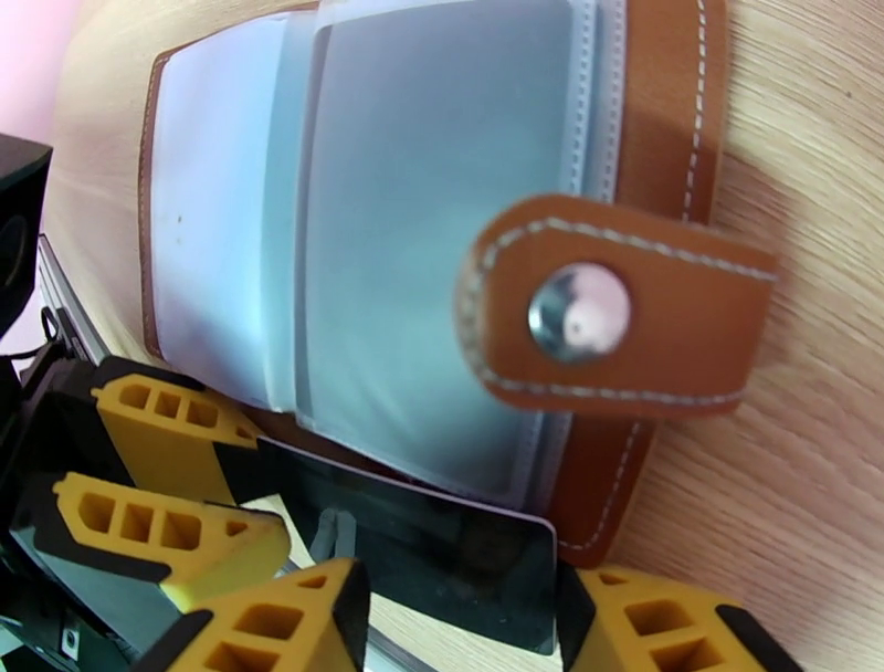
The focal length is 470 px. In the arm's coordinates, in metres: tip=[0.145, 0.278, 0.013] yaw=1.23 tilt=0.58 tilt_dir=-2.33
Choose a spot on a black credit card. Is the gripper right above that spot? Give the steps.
Black credit card: pixel (464, 563)
Going straight down, the gripper lands at: (477, 571)
Error right in the picture ≈ -0.004 m
Error up in the picture ≈ 0.002 m
Picture right, in the arm's axes = (cos(yaw), sin(yaw)) = (cos(1.23), sin(1.23)) = (0.334, 0.942)
Picture up, in the arm's axes = (-sin(yaw), cos(yaw)) = (-0.942, 0.334)
Move = error right · picture right + error up · picture up = -0.004 · (0.334, 0.942) + 0.002 · (-0.942, 0.334) = (-0.003, -0.003) m
Goal = tip + move = (0.145, 0.278) + (-0.003, -0.003) = (0.142, 0.275) m
Distance to move = √((-0.003)² + (-0.003)²) = 0.004 m
Lined up (within 0.02 m)? 0.004 < 0.02, so yes
